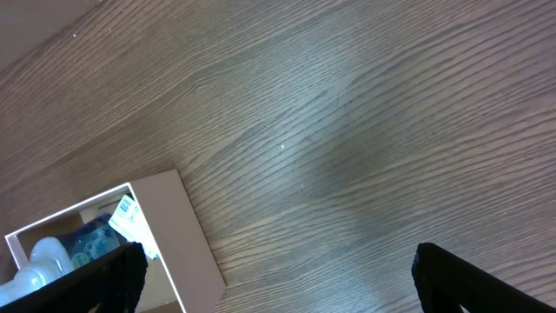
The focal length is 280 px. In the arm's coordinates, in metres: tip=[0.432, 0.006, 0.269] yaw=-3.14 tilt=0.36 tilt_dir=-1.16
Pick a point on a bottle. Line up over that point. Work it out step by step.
Bottle: at (62, 252)
Spot straight below the gripper: (308, 161)
Gap right in the picture ≈ -0.283 m
Gap up in the picture ≈ -0.105 m
Picture right, in the arm's axes = (cos(yaw), sin(yaw)) = (cos(-3.14), sin(-3.14)) = (-1.000, -0.002)
Picture up, in the arm's axes = (-sin(yaw), cos(yaw)) = (0.002, -1.000)
Move = gap right * picture right + gap up * picture up = -0.283 * (-1.000, -0.002) + (-0.105) * (0.002, -1.000) = (0.283, 0.106) m
Target = tip + move = (0.432, 0.006) + (0.283, 0.106) = (0.715, 0.112) m
Length of the move = sqrt(0.283^2 + 0.106^2) = 0.302 m
Lined up to begin with (within 0.02 m)? 0.302 >= 0.02, so no
